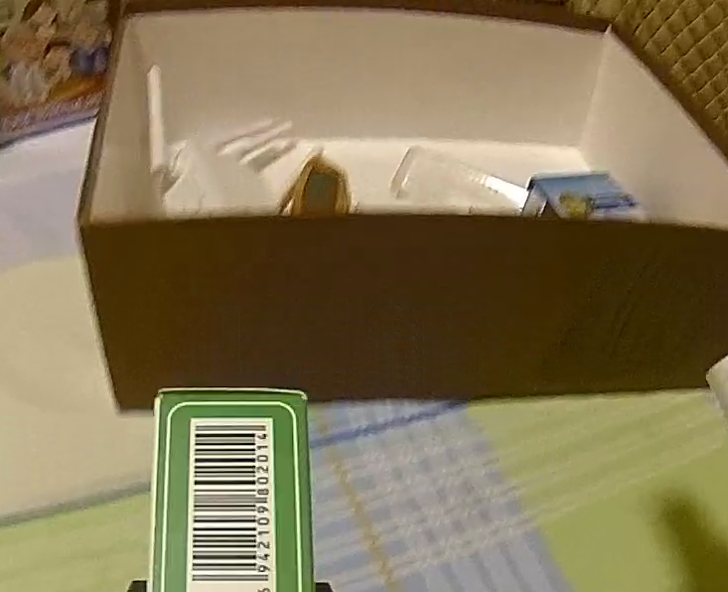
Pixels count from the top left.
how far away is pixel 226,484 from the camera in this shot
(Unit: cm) around 11.1 cm
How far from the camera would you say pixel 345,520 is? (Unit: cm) around 29.8 cm
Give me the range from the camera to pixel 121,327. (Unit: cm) around 28.4 cm
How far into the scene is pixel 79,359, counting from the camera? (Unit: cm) around 34.3 cm
